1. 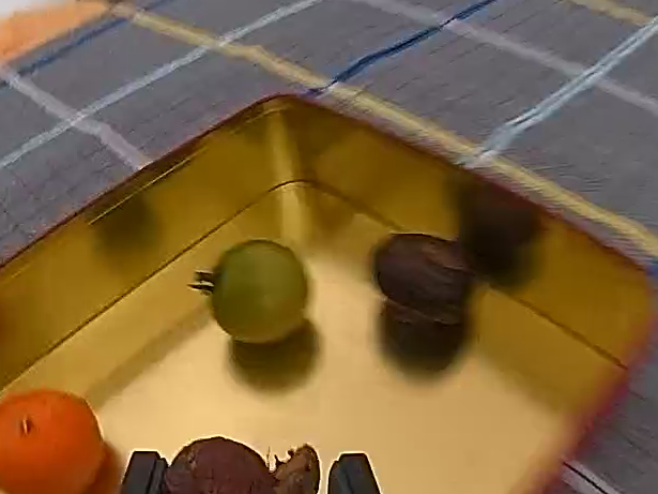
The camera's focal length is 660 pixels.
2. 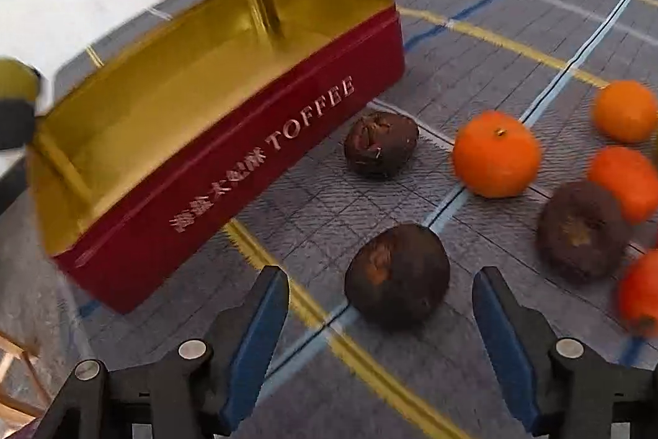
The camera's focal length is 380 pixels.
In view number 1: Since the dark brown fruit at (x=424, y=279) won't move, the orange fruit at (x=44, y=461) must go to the right in the image to meet it.
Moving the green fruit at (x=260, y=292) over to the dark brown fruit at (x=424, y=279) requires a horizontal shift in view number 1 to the right.
